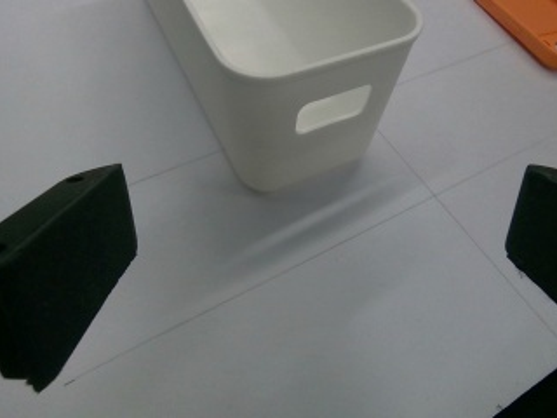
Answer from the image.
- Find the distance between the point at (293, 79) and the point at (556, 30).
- 31.2 cm
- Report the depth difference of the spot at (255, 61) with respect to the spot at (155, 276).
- 8.8 cm
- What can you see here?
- A white bin, part of an orange object, dark gripper fingers, and a pale lined surface.
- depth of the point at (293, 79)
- 15.1 cm
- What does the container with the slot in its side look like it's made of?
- Plastic, by the look of it.
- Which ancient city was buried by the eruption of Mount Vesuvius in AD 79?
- Pompeii
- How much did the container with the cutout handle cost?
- Can't tell from the photo.
